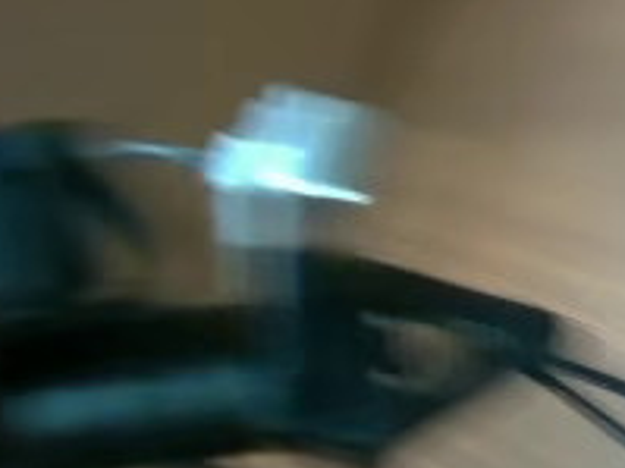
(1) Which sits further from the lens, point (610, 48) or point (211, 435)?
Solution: point (610, 48)
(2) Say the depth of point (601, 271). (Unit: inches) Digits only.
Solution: 20.1
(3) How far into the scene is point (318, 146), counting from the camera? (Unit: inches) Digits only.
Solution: 14.1
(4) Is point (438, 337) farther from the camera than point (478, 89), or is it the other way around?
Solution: point (478, 89)
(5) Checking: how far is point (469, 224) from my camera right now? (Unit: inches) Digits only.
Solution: 25.3
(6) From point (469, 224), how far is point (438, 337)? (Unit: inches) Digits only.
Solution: 11.9
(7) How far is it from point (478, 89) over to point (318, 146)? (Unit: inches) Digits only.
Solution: 14.5
